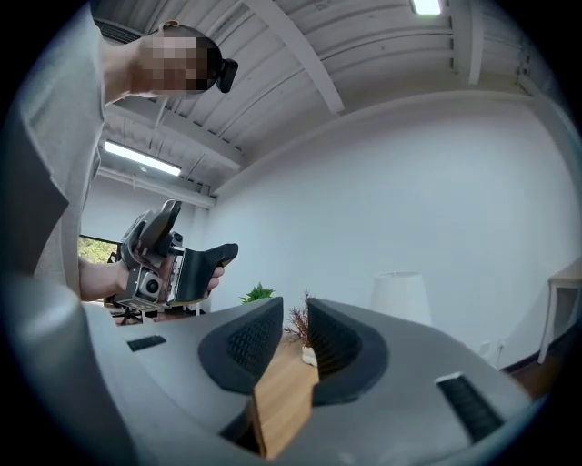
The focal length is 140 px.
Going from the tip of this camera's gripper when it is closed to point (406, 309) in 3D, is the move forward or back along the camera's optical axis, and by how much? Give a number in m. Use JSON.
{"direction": "forward", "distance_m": 0.150}

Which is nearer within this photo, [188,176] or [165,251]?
[165,251]

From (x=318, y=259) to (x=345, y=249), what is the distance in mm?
255

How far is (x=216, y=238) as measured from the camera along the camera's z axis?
2.565 metres

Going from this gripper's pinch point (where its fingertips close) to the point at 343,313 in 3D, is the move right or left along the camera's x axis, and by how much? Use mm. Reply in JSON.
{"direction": "right", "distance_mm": 39}

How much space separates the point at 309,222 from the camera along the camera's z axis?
132.3 centimetres

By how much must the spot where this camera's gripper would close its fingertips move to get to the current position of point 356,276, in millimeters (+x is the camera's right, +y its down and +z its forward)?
(502, 298, 867)

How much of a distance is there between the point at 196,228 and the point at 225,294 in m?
1.913

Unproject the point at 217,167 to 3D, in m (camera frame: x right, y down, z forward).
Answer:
(-1.582, -1.363, 2.571)

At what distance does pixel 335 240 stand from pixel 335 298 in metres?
0.481

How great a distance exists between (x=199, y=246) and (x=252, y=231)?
6.761ft

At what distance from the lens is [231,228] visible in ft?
7.383

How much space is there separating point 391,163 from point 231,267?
240.9 centimetres

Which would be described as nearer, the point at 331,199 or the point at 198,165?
the point at 331,199

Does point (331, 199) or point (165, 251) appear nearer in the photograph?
point (165, 251)

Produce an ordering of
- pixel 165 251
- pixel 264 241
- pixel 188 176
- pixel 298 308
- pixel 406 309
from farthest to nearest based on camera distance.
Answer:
pixel 188 176 → pixel 264 241 → pixel 298 308 → pixel 406 309 → pixel 165 251

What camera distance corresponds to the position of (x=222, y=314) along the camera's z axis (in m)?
0.071

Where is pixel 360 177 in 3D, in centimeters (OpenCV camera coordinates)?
(59.1, -45.4, 106.5)

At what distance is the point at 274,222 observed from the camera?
1.629 m

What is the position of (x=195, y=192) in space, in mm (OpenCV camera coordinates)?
(-2234, -884, 2725)

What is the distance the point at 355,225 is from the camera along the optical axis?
1.044 m

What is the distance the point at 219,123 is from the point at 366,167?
2023mm

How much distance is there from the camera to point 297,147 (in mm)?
1590

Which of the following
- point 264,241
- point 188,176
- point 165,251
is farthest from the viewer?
point 188,176

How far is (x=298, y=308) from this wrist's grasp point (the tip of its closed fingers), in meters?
1.326

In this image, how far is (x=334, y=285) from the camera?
1066 mm

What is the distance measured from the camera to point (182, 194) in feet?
8.106
